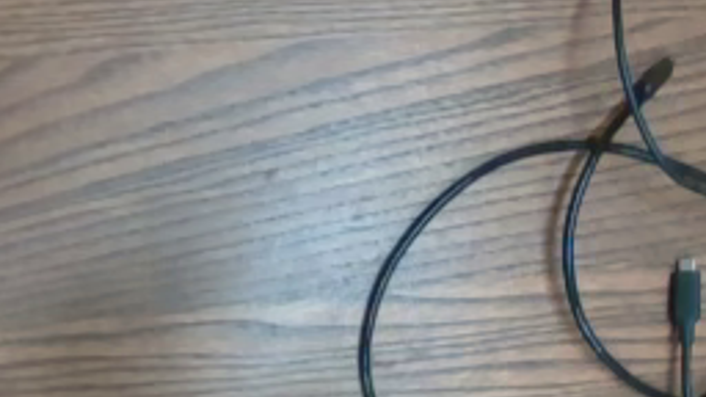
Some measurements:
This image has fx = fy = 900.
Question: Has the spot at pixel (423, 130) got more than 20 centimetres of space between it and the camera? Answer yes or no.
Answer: yes

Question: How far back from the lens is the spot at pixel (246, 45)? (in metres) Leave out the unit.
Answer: 0.418

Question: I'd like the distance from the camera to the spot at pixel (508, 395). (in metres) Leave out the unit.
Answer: 0.413

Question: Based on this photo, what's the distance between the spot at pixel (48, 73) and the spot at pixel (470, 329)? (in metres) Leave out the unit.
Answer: 0.225

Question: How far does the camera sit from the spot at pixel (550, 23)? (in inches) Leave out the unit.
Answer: 17.4

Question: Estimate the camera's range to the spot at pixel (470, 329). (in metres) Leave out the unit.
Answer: 0.415

